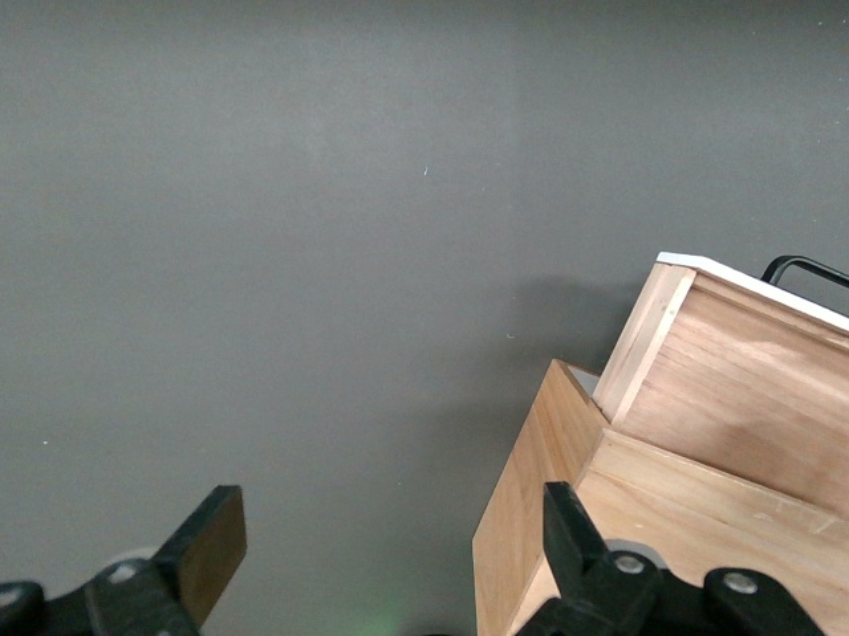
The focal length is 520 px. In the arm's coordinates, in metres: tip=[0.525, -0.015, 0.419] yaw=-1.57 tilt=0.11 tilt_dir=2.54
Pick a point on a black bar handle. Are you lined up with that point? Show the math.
Black bar handle: at (805, 264)
Going straight down, the gripper lands at: (443, 310)
Error right in the image ≈ 0.295 m
Error up in the image ≈ 0.059 m
Image right, in the arm's axes = (cos(yaw), sin(yaw)) = (cos(-1.57), sin(-1.57)) = (0.001, -1.000)
Image up, in the arm's axes = (-sin(yaw), cos(yaw)) = (1.000, 0.001)
Move = error right · image right + error up · image up = 0.295 · (0.001, -1.000) + 0.059 · (1.000, 0.001) = (0.059, -0.295) m
New position = tip + move = (0.525, -0.015) + (0.059, -0.295) = (0.584, -0.310) m
Distance to move = √(0.059² + (-0.295)²) = 0.301 m
Lined up (within 0.02 m)? 0.301 ≥ 0.02, so no
